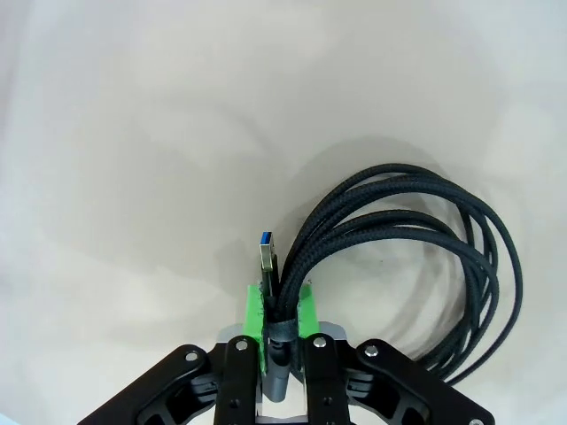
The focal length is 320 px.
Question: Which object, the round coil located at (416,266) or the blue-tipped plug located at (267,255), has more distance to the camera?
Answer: Looks like the round coil.

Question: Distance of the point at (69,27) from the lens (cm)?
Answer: 11.9 centimetres.

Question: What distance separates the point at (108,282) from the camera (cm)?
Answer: Somewhere near 15.9 centimetres.

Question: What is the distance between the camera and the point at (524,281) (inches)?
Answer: Roughly 7.1 inches.

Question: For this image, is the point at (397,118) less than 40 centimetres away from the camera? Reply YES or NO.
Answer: YES

